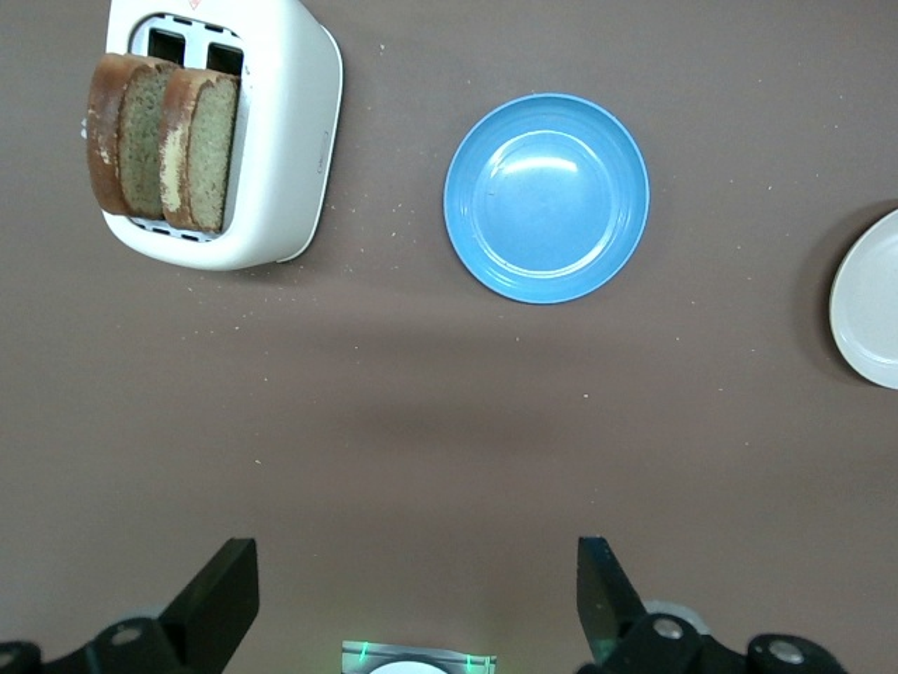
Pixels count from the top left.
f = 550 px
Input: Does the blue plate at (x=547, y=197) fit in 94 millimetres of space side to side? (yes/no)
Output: No
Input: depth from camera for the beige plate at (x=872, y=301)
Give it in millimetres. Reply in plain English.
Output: The depth is 554 millimetres.
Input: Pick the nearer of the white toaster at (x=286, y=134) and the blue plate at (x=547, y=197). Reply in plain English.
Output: The white toaster sits closer.
